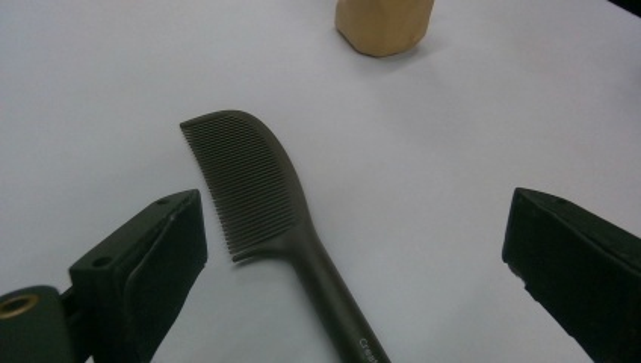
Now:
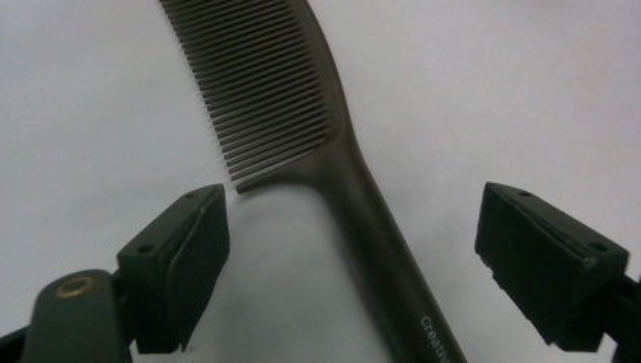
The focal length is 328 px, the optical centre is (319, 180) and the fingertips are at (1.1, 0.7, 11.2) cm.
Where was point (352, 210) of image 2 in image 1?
[309, 269]
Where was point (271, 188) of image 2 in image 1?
[258, 261]
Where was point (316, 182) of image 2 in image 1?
[287, 253]
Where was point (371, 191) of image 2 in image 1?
[324, 258]
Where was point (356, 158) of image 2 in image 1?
[313, 238]
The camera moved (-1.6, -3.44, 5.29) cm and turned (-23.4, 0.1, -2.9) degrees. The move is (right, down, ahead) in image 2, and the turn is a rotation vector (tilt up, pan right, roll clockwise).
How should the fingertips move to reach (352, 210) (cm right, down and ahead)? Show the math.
Match in image 1: (309, 269)
Lens distortion: small
Without the rotation = (309, 269) rotated by (23.4, -0.1, 2.9) degrees = (308, 132)
Parallax in y = 132 - 210 = -78 px
Pixels from centre = 132 - 180 = -48 px
Depth = (focal length · move down - pixels from centre · move ahead) / parallax = (328 · (-3.44) - (-48) · 5.29) / (-78) = (-1128.32 - (-253.92)) / (-78) = -874.4 / (-78) = 11.2 cm
Right of the camera = (x - centre x) · depth / focal length = (352 - 319) · 11.2 / 328 = 1.1 cm
Down from the camera = (y - centre y) · depth / focal length = (210 - 180) · 11.2 / 328 = 1.0 cm
Offset = (right, down, depth) - fingertips = (1.1, 1.0, 11.2) - (1.1, 0.7, 11.2) = (0.0, 0.3, 0.0) cm
Is that point where the fingertips would close? yes
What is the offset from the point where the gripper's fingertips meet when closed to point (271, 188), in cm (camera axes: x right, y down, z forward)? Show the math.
Match in image 1: (258, 261)
Lens distortion: small
Without the rotation = (258, 261) rotated by (23.4, -0.1, 2.9) degrees = (258, 122)
Parallax in y = 122 - 188 = -66 px
Pixels from centre = 122 - 180 = -58 px
Depth = (focal length · move down - pixels from centre · move ahead) / parallax = (328 · (-3.44) - (-58) · 5.29) / (-66) = (-1128.32 - (-306.82)) / (-66) = -821.5 / (-66) = 12.4 cm
Right of the camera = (x - centre x) · depth / focal length = (271 - 319) · 12.4 / 328 = -1.8 cm
Down from the camera = (y - centre y) · depth / focal length = (188 - 180) · 12.4 / 328 = 0.3 cm
Offset = (right, down, depth) - fingertips = (-1.8, 0.3, 12.4) - (1.1, 0.7, 11.2) = (-2.9, -0.4, 1.2) cm
Is that point where the fingertips would close? maybe
